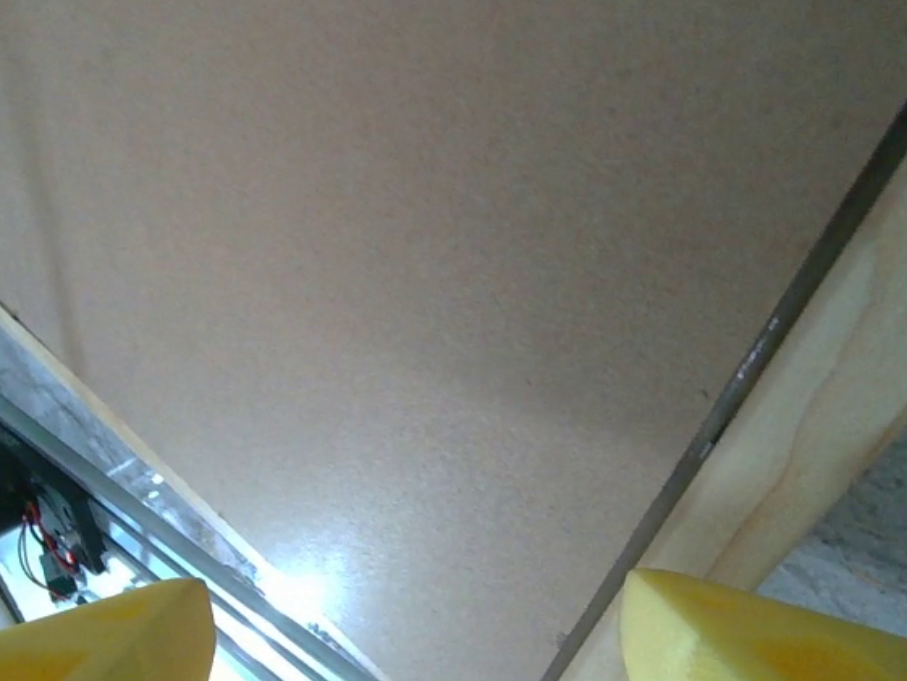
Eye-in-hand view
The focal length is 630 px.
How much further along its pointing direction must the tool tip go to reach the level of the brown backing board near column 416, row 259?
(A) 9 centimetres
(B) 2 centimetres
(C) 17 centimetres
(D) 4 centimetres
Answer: D
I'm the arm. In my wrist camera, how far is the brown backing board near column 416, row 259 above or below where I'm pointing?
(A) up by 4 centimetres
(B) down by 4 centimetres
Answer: A
